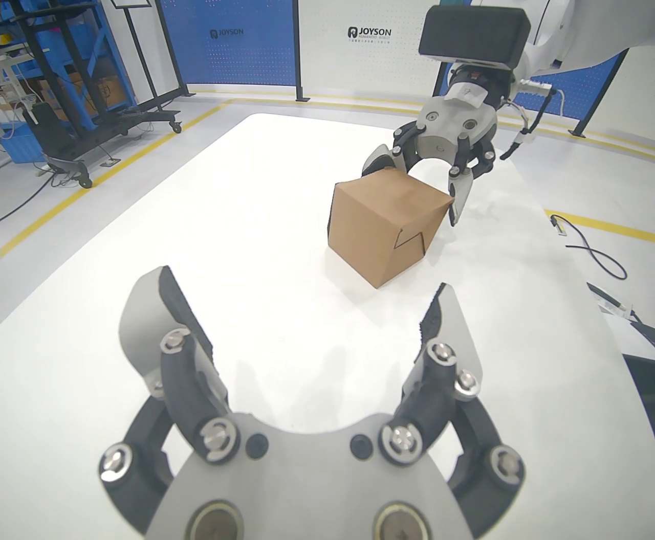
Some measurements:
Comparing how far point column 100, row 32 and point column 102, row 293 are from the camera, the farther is point column 100, row 32.
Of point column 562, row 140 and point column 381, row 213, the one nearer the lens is point column 381, row 213.
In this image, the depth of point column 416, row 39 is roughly 7.0 ft.
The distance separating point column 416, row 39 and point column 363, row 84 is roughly 2.0 ft.
